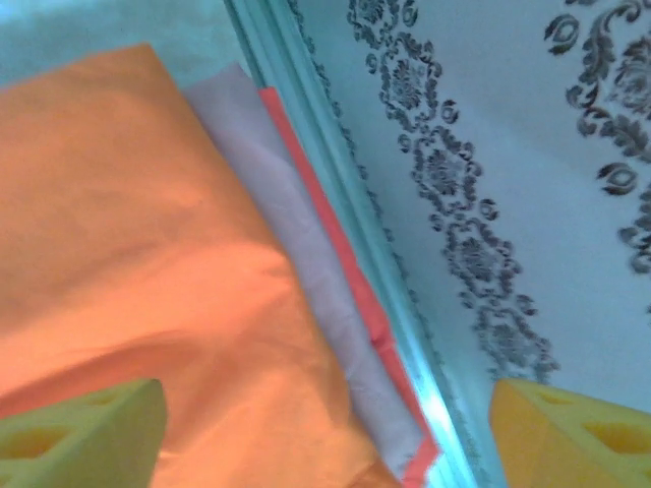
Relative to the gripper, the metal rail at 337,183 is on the right.
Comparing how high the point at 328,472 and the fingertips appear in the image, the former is lower.
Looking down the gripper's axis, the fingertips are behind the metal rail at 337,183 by 26 centimeters.
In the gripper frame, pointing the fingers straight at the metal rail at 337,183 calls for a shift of 1 centimeter to the right and 3 centimeters down.
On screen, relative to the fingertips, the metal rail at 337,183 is higher.
